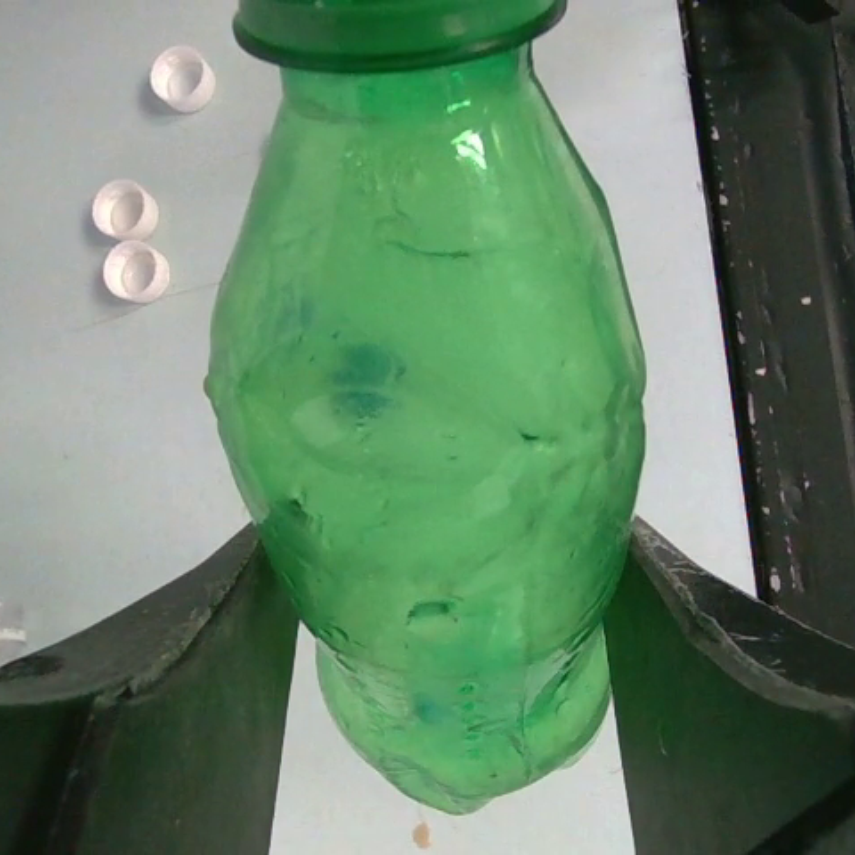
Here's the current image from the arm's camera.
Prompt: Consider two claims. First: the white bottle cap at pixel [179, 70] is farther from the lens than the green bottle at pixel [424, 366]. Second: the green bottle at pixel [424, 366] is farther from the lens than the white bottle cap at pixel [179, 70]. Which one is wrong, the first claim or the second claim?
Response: the second claim

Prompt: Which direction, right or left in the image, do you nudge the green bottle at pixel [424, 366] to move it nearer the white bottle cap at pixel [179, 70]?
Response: left

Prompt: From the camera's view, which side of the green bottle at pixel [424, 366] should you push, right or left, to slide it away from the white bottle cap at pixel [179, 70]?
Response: left

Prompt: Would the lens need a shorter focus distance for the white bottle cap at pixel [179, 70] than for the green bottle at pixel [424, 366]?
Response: no

